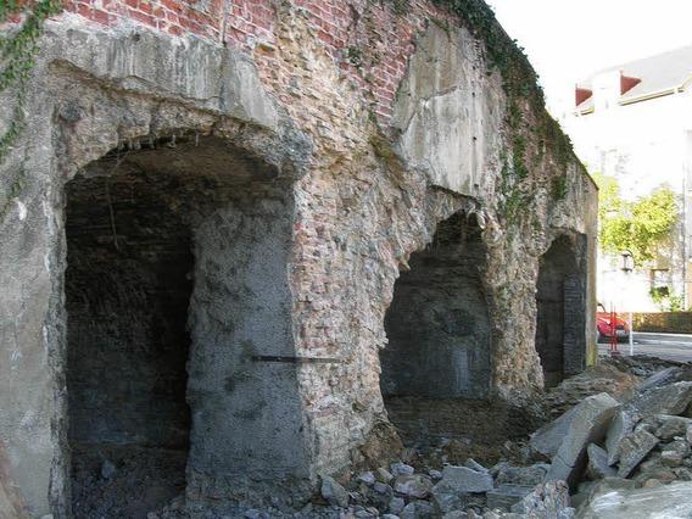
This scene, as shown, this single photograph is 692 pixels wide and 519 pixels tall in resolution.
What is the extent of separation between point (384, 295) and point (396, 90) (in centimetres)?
179

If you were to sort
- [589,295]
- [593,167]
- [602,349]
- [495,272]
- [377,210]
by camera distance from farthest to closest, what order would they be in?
1. [593,167]
2. [602,349]
3. [589,295]
4. [495,272]
5. [377,210]

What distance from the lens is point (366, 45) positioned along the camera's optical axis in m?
7.34

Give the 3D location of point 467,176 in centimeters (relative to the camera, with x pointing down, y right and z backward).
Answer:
(-86, 124, -912)

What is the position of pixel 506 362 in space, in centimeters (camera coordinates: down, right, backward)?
(122, 189, -1051)

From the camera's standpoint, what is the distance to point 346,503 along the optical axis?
6399 mm

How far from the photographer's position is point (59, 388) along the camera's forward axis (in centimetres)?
468

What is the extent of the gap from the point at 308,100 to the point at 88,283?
9.33ft

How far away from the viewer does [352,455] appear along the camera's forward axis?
7.02m

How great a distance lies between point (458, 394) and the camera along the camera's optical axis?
34.4ft

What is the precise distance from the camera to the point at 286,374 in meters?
6.47

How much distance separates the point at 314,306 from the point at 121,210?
1.82 m

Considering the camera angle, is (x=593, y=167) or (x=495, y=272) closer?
(x=495, y=272)

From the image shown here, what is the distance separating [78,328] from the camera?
26.8 ft

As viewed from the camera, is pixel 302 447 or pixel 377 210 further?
pixel 377 210

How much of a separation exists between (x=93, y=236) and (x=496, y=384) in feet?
16.6

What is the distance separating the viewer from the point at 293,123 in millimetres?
6319

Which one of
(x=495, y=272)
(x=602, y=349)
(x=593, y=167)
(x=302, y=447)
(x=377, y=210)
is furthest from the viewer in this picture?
(x=593, y=167)

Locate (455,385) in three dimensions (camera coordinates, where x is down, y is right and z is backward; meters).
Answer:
(1.49, 1.29, -10.51)

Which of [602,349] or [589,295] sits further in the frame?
[602,349]

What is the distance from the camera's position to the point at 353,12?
7160 millimetres

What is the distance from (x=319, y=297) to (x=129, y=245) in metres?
1.89

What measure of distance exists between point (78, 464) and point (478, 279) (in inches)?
191
